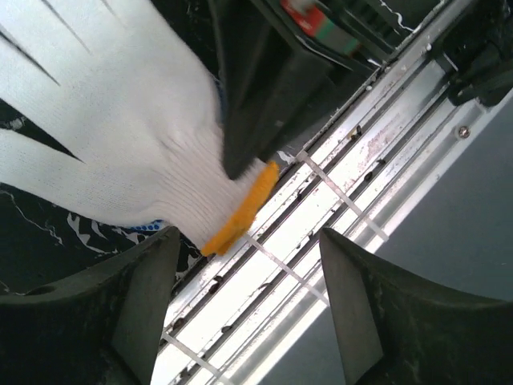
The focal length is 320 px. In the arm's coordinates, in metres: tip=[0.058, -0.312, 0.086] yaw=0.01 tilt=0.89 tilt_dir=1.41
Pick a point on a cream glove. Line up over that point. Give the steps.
Cream glove: pixel (98, 71)
Spot straight below the gripper: (237, 227)
Gap right in the image: about -0.085 m
Gap up in the image: about 0.099 m
Image right, in the arm's axes = (cos(yaw), sin(yaw)) = (cos(0.01), sin(0.01)) = (1.000, 0.010)
Image up, in the arm's axes = (-sin(yaw), cos(yaw)) = (-0.010, 1.000)
Move = gap right * image right + gap up * image up = -0.085 * (1.000, 0.010) + 0.099 * (-0.010, 1.000) = (-0.086, 0.098) m
New position = tip + move = (0.058, -0.312) + (-0.086, 0.098) = (-0.028, -0.214) m
Length of the move = sqrt((-0.086)^2 + 0.098^2) = 0.130 m
Lined up to begin with (within 0.02 m)? 0.130 >= 0.02, so no
